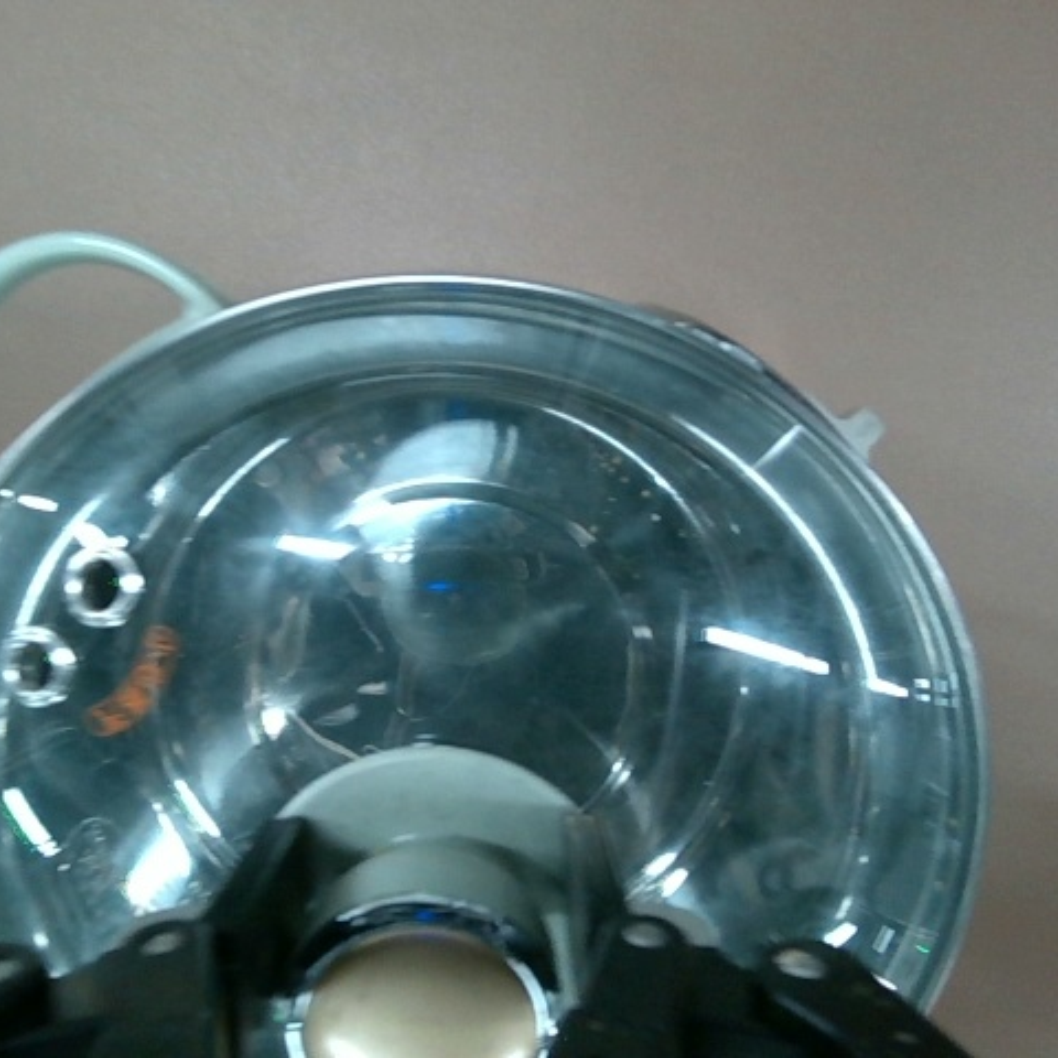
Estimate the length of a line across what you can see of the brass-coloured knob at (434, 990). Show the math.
Actual size ≈ 3.2 cm
Edge pixels: (309, 990), (527, 990)
Size in pixels = 527 - 309 = 218 px
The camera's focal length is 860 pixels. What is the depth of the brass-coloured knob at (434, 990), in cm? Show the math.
Distance = focal length × actual size / size in pixels = 860 × 3.2 / 218 = 12.6 cm
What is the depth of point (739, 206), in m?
0.298
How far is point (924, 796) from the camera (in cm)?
18.4
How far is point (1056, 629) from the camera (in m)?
0.332
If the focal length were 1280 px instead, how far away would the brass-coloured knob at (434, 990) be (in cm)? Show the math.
Distance = focal length × actual size / size in pixels = 1280 × 3.2 / 218 = 18.8 cm
